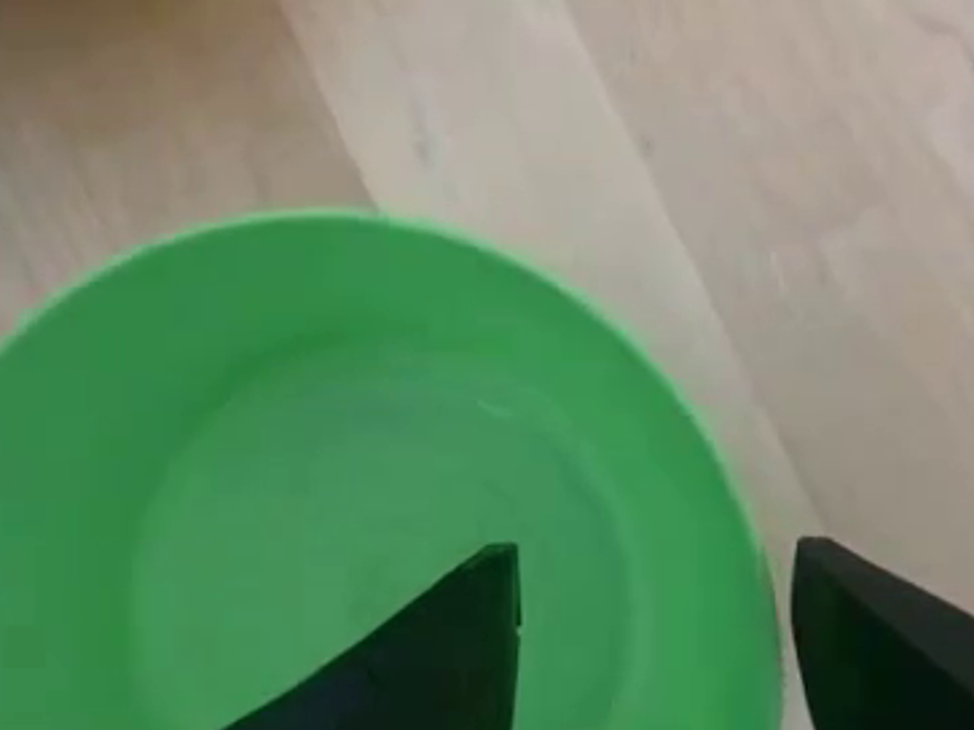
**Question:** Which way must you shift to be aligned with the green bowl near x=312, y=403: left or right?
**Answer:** left

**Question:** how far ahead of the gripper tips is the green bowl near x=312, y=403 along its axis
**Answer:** 5.1 centimeters

